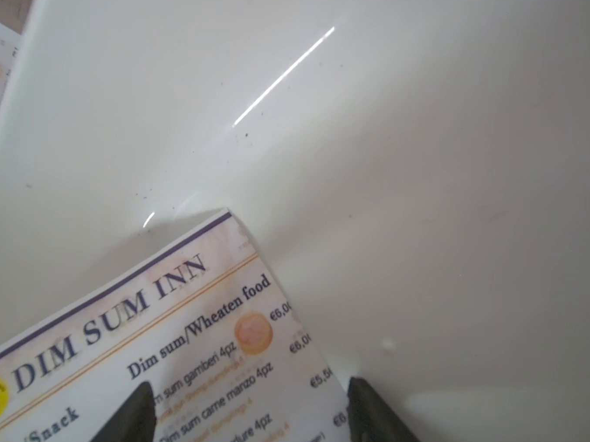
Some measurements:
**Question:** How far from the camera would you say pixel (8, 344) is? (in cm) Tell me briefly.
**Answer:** Looks like 9.3 centimetres.

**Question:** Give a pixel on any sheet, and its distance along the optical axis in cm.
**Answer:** (123, 337), 10.1 centimetres

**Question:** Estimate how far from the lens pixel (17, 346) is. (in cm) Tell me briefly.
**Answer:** Somewhere near 9.3 centimetres.

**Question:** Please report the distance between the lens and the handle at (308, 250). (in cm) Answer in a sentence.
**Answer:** I don't see a handle.

